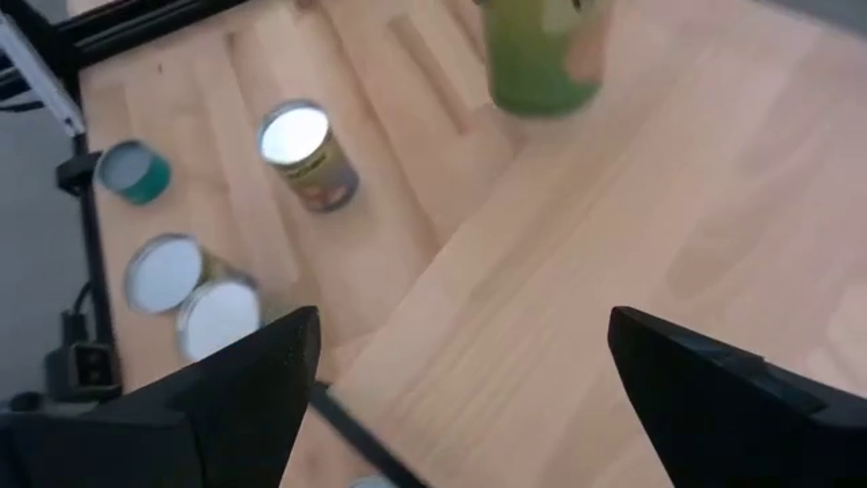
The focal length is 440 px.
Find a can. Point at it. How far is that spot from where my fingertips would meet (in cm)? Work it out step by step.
Where the fingertips would meet: at (472, 321), depth ~ 10.9 cm
Can: at (300, 147), depth ~ 37.7 cm
Ahead = object depth - fingertip depth = 37.7 - 10.9 = 26.8 cm
Right of the fingertips ~ -12.2 cm
Down from the fingertips ~ -10.4 cm
Total distance = sqrt(ahead**2 + right**2 + down**2) = sqrt(26.8**2 + (-12.2)**2 + (-10.4)**2) = 31.2 cm
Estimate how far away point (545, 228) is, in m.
0.273
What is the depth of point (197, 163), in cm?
50.2
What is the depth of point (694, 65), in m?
0.307
